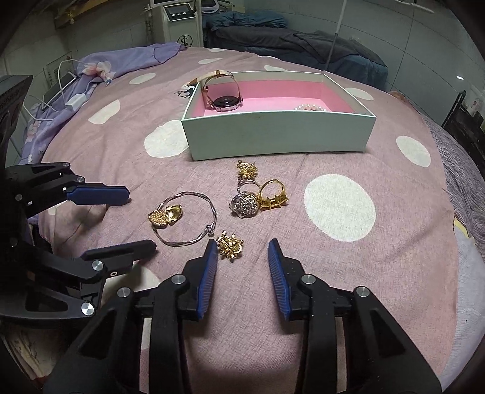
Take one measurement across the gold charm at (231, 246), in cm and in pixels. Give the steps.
Physical size ~ 2.0 cm
Opposite edges: (216, 239), (241, 251)
Size in pixels = sqrt((241 - 216)**2 + (251 - 239)**2) = 28 px
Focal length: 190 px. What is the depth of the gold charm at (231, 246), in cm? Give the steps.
Distance from the camera = focal length * physical size / size in pixels = 190 * 2.0 / 28 = 13.6 cm
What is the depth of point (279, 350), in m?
0.080
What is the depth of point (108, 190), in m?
0.130
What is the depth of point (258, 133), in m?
0.165
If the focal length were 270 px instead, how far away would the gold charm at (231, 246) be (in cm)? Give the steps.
Distance from the camera = focal length * physical size / size in pixels = 270 * 2.0 / 28 = 19.3 cm
